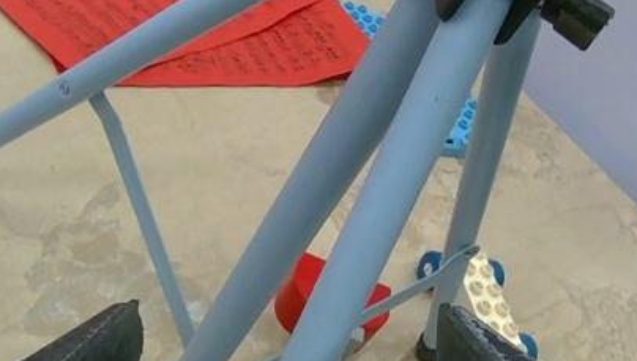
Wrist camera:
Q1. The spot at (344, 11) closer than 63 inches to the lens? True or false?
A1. True.

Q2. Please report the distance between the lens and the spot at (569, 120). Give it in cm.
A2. The spot at (569, 120) sits about 77.5 centimeters away.

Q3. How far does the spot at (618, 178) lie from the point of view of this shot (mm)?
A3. Its depth is about 751 millimeters.

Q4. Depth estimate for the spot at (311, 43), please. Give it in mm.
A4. I'd estimate 623 millimeters.

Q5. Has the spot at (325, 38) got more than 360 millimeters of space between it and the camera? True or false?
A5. True.

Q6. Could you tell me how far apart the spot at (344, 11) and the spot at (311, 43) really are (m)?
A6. They're about 0.066 meters apart.

